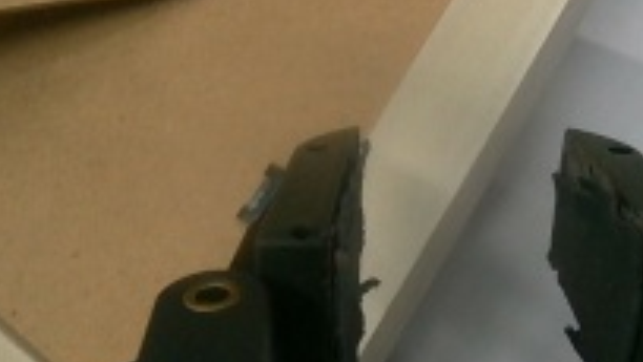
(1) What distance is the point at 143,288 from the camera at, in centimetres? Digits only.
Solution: 14.3
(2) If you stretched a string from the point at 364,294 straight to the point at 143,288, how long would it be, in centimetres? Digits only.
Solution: 5.5
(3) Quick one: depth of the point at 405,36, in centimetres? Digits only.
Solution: 13.6
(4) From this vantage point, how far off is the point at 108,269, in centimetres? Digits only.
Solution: 14.9
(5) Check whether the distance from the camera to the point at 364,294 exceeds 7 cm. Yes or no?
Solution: Yes.
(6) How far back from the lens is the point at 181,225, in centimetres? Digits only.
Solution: 14.6
